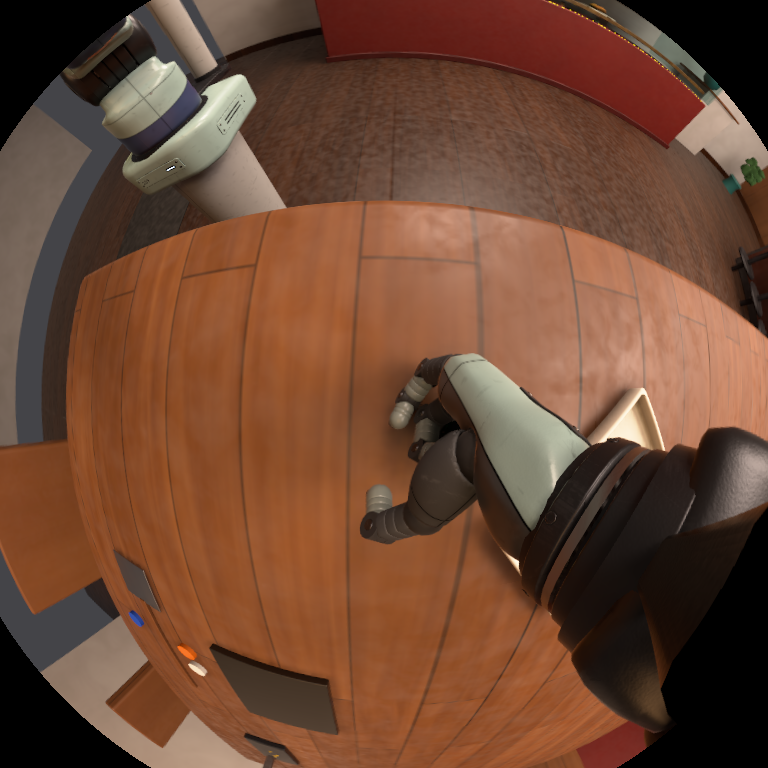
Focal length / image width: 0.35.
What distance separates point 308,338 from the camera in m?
0.210

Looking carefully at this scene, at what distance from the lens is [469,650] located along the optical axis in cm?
19.0

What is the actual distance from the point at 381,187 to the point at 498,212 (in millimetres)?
1049

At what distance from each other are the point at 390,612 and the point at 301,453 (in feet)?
0.597

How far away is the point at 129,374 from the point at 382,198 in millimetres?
1128

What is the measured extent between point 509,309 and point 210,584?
1.401ft

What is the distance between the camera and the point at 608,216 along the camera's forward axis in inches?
36.00

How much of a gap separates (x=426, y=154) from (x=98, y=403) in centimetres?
149.6

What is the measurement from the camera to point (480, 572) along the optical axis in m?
0.195

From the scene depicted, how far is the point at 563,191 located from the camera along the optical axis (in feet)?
3.061

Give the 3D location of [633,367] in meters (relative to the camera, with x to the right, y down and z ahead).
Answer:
(0.255, -0.017, 0.193)

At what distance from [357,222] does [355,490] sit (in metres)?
0.230

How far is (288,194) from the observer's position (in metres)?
1.001

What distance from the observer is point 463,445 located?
9.4cm

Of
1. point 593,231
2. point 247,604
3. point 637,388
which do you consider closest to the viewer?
point 637,388

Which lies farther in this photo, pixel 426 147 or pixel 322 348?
pixel 426 147

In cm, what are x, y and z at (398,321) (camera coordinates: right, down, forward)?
(1.1, -4.9, 20.7)

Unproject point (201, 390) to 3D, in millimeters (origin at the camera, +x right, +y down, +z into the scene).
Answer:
(-172, 6, 215)

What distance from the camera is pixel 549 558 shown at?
0.048 m

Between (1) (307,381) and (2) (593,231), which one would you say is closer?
(1) (307,381)

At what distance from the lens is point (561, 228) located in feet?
0.666

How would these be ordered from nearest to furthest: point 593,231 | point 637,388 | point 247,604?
point 637,388
point 247,604
point 593,231

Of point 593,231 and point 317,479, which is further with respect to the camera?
point 593,231
